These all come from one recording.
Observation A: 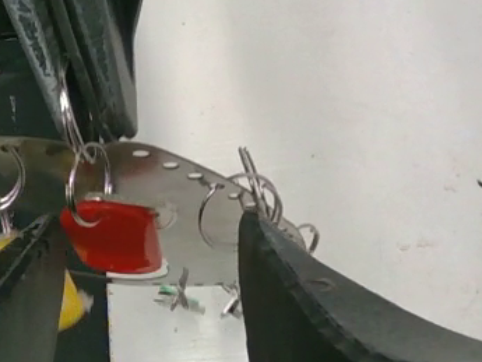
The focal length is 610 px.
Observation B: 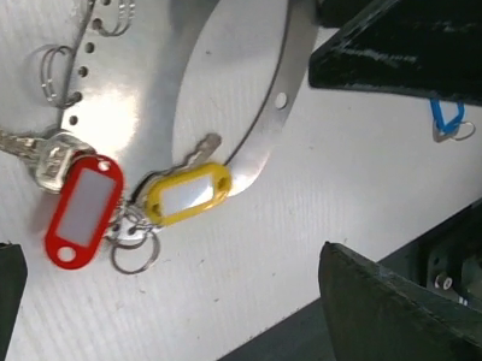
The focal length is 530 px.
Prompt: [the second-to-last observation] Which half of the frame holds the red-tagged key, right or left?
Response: Left

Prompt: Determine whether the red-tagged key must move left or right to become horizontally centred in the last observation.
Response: Right

